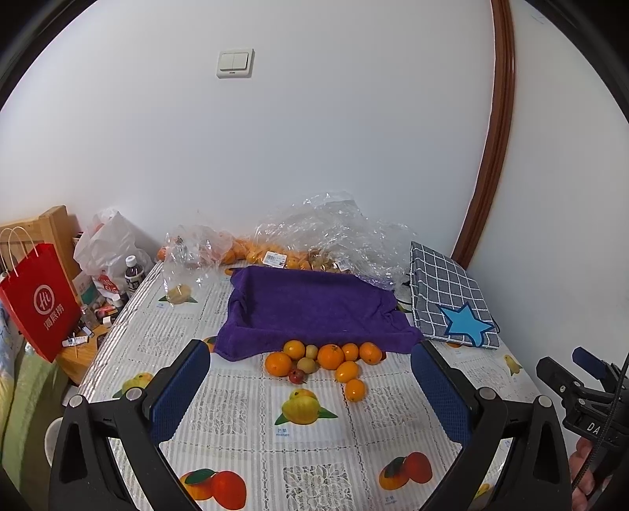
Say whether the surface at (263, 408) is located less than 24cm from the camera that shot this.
No.
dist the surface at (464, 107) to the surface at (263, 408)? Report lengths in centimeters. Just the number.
93.7
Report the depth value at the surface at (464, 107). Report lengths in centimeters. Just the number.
51.5
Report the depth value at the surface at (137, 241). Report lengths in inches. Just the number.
25.5
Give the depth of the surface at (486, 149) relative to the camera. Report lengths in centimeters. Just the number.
57.1
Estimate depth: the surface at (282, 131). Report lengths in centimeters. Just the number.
54.7
